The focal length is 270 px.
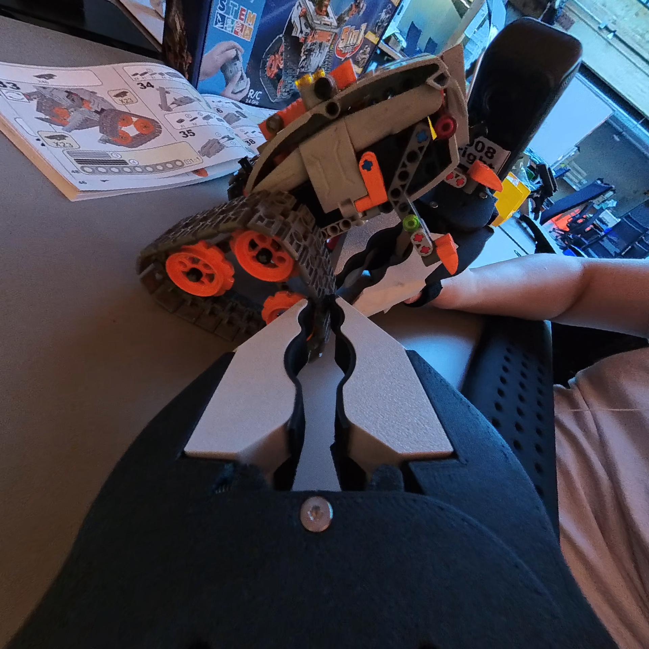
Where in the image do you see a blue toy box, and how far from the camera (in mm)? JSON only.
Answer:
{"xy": [281, 45], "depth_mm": 333}

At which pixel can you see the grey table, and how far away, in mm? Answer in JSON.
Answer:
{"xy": [88, 281], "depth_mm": 148}

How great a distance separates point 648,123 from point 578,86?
310.9 centimetres

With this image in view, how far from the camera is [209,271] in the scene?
142 mm

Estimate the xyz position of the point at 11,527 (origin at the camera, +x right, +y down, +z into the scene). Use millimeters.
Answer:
(-107, 69, 93)

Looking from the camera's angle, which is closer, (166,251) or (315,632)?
(315,632)

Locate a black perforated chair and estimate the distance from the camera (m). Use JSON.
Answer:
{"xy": [509, 386], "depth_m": 0.274}

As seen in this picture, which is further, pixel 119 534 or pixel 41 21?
pixel 41 21

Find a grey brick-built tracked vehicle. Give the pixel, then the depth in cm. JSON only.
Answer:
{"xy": [337, 154], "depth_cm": 12.1}

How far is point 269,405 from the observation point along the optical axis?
0.250 feet

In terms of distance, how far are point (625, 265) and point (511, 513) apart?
47.7 cm

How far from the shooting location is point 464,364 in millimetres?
295

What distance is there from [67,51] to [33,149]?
0.517ft

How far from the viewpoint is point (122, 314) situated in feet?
0.484

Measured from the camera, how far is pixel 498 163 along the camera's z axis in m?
0.188

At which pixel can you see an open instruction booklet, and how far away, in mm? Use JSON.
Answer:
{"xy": [105, 123], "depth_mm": 214}

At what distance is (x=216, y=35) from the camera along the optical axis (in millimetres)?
281

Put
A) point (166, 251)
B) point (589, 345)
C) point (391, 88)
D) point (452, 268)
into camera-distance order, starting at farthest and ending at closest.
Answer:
point (589, 345), point (452, 268), point (166, 251), point (391, 88)

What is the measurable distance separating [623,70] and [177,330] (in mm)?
7518

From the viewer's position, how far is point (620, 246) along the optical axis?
3680 mm

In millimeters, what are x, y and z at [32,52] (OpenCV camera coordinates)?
(-236, -220, 220)

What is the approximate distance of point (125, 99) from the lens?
232 mm
